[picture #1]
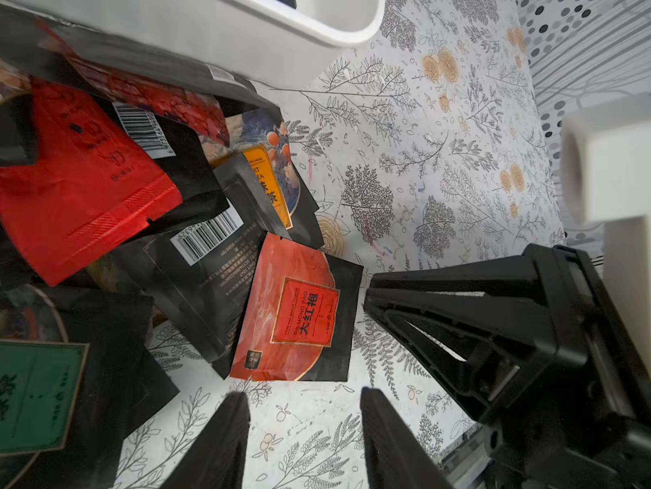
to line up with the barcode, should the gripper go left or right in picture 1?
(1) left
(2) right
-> 1
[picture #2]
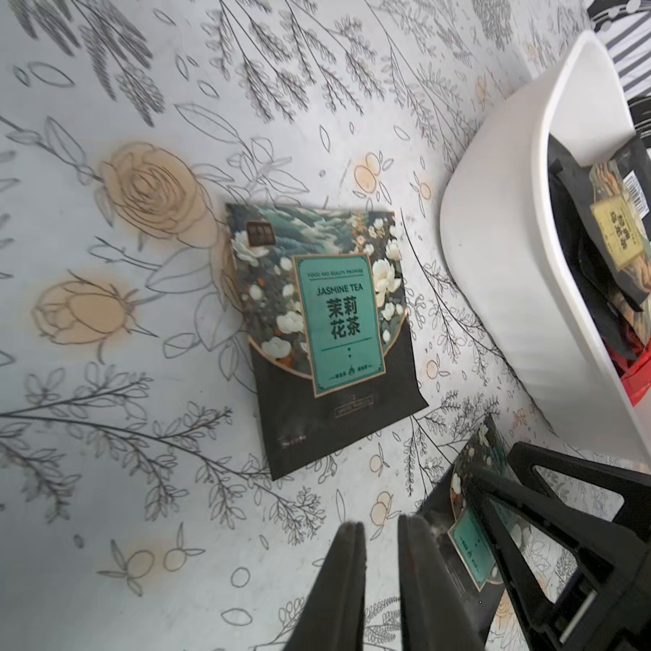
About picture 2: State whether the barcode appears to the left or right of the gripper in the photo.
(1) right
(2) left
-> 1
